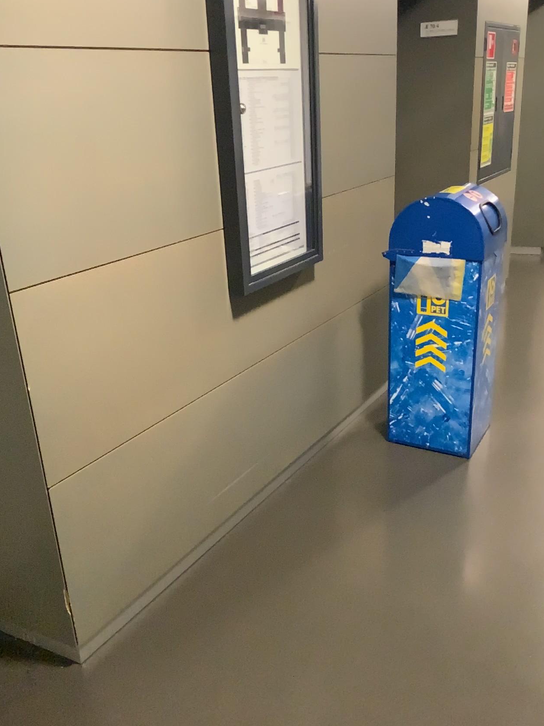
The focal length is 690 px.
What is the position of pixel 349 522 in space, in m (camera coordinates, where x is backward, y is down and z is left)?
(-2.54, 0.58, -0.28)

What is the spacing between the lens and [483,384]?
2956mm

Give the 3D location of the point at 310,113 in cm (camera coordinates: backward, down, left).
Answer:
(-254, -91, -14)

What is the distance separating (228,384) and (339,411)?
2.94 ft

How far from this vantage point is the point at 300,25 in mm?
2373

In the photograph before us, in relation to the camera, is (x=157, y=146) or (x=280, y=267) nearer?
(x=157, y=146)

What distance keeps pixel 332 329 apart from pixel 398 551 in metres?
1.00

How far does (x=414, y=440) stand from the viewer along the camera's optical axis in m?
2.98

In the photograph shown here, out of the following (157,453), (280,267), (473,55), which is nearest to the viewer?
(157,453)

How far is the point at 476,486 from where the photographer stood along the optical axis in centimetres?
271

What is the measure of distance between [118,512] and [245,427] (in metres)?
0.65

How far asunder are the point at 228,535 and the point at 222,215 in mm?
1124

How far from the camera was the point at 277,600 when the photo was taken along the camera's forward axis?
2.16 meters

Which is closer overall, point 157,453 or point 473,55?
point 157,453

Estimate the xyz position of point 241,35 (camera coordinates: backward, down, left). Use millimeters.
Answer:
(-2107, -998, 92)

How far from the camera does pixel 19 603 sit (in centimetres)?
199

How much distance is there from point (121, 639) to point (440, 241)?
1778 millimetres

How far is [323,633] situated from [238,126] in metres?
1.54

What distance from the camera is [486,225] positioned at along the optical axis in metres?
2.75

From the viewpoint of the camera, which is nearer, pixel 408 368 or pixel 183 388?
pixel 183 388

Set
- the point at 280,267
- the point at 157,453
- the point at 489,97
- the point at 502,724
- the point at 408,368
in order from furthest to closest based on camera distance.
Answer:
the point at 489,97 > the point at 408,368 > the point at 280,267 > the point at 157,453 > the point at 502,724

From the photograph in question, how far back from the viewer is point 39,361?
166cm

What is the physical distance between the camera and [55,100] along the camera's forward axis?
1578 mm
